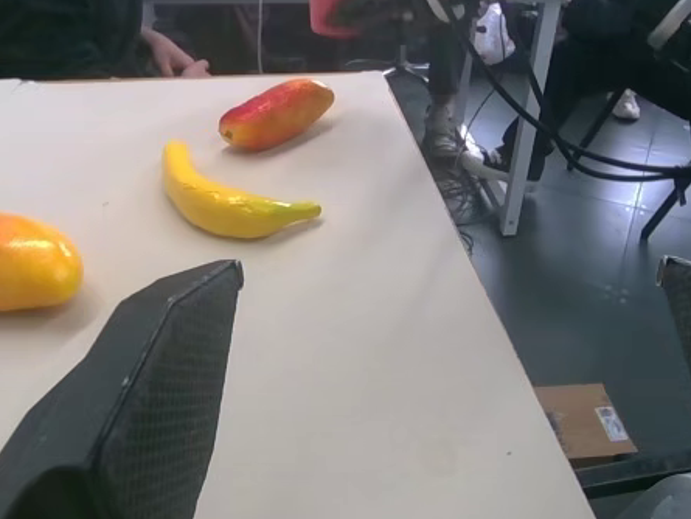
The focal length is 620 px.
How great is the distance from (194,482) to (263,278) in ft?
1.118

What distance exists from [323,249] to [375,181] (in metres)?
0.111

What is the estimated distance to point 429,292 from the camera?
0.406m

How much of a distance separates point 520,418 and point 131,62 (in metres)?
0.904

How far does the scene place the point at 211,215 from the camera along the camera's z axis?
44.9 centimetres

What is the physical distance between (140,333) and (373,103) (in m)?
0.631

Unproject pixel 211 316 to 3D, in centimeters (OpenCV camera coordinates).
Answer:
(-1.9, 0.8, 8.9)

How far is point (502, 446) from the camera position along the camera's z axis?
1.014 ft

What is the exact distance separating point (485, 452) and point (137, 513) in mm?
267

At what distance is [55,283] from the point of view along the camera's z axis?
36.7cm

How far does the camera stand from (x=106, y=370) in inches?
2.66

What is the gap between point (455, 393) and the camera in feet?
1.107

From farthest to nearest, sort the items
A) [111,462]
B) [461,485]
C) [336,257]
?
[336,257] > [461,485] > [111,462]

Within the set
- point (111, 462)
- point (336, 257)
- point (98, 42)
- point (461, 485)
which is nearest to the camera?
point (111, 462)

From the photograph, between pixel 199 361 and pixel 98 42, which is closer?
pixel 199 361

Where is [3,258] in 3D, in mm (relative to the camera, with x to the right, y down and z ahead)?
(-196, -1, 363)

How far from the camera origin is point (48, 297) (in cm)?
37.0

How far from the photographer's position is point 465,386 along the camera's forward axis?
0.342m

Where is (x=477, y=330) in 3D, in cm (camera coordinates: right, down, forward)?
(8.2, 4.3, 37.7)

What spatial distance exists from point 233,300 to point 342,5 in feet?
1.509

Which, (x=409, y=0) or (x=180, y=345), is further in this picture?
(x=409, y=0)

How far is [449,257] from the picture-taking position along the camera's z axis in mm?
438
